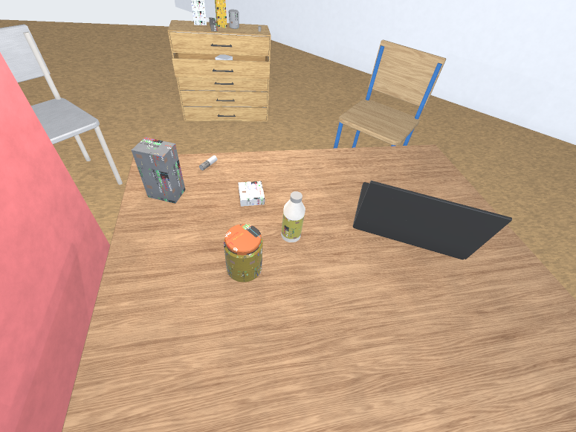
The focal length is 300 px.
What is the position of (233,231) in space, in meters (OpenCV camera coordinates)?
(-0.126, 0.036, 0.682)

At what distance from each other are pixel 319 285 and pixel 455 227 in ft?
1.217

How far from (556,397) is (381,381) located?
36.6 cm

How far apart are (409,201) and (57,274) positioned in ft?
3.466

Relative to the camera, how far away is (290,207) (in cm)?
75.3

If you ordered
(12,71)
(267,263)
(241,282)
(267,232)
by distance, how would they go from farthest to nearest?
(12,71)
(267,232)
(267,263)
(241,282)

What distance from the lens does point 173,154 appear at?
0.824 metres

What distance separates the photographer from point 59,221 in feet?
3.167

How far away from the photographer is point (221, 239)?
0.821m

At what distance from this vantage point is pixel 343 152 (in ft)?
3.807

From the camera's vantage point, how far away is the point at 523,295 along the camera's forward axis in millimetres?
778

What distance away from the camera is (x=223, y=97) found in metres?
2.526

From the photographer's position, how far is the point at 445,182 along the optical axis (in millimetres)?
1085

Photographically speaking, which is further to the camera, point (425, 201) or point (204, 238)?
point (204, 238)

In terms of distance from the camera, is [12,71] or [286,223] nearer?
[286,223]

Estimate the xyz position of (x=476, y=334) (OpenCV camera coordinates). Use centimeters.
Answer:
(44.0, 27.7, 69.3)

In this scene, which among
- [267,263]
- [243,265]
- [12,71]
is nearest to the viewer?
[243,265]

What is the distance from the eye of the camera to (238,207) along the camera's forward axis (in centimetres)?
91.0

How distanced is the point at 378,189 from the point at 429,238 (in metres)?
0.224

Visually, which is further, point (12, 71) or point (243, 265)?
point (12, 71)

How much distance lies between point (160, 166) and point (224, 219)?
221 millimetres

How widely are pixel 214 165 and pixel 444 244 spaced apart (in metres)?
0.762

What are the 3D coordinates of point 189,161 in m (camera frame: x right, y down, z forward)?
(-0.345, -0.189, 1.042)
